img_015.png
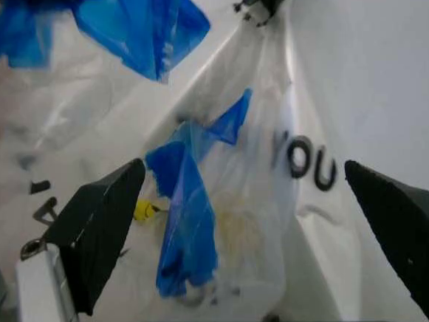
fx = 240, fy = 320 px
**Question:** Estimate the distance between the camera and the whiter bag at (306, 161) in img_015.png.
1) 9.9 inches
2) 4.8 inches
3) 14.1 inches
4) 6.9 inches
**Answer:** 1

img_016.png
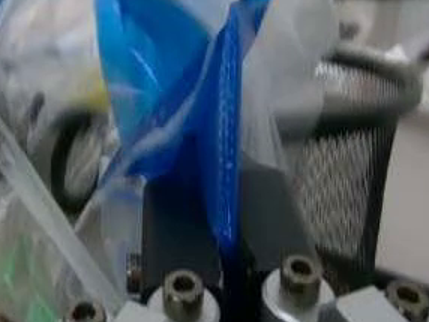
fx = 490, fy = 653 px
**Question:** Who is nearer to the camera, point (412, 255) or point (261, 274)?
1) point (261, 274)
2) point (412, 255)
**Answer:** 1

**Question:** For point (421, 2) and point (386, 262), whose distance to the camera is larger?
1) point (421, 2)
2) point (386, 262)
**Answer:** 2

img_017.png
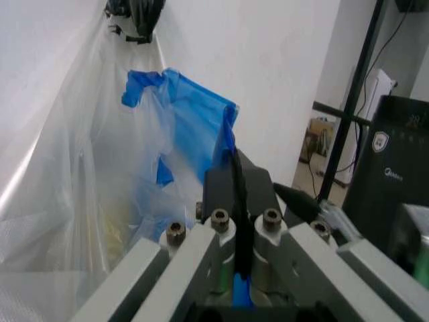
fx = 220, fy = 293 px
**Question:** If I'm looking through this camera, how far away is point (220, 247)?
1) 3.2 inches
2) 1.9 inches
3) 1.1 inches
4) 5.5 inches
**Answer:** 1

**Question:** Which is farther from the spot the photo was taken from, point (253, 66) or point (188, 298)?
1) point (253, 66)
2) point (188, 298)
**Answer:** 1

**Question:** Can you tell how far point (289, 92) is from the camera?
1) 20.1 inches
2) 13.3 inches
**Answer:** 1

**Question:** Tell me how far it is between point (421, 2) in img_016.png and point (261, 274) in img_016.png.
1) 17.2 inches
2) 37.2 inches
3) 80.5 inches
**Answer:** 1

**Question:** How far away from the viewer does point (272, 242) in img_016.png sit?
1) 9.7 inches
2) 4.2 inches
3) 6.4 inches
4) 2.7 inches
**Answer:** 2

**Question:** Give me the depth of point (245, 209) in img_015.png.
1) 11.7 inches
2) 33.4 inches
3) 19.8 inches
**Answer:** 1

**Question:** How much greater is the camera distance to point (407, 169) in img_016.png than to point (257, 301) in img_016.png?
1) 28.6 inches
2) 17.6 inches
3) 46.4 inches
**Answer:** 2

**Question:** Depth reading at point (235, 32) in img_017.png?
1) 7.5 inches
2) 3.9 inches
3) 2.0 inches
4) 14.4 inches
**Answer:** 4

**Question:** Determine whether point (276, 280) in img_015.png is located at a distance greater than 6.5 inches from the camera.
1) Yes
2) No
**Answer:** 1

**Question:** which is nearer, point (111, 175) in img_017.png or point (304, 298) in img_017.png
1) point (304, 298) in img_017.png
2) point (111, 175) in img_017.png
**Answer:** 1

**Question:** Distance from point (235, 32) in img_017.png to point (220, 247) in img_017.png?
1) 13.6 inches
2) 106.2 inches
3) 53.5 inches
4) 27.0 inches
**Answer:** 1

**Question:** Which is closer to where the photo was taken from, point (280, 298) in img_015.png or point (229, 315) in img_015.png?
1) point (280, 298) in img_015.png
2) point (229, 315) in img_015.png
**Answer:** 1

